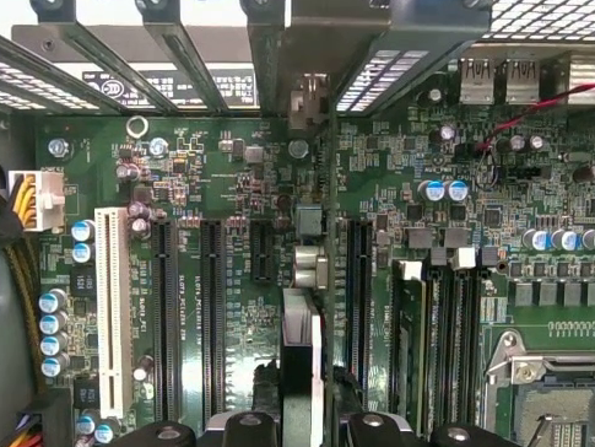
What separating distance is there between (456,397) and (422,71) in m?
0.147

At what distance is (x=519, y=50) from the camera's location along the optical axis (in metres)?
0.176

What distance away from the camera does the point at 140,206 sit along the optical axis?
194 millimetres

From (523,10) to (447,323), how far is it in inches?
4.89

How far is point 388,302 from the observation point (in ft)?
0.684

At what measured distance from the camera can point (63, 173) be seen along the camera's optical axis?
0.198 meters

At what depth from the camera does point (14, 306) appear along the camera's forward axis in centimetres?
19.3

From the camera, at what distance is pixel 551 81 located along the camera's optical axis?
187mm

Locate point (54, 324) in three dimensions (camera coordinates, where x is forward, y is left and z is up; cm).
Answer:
(19.6, 10.1, -4.2)

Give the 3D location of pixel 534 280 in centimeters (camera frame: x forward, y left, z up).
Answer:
(21.1, -10.2, -2.5)

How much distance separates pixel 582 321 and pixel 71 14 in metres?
0.223

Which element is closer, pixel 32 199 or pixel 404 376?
pixel 32 199

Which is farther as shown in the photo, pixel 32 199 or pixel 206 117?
pixel 206 117

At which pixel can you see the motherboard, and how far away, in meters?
[243, 178], 0.203 meters

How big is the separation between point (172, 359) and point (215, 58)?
0.134 metres

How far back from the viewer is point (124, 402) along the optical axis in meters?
0.196

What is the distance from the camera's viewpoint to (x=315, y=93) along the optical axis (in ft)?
0.508

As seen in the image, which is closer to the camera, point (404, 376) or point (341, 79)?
point (341, 79)
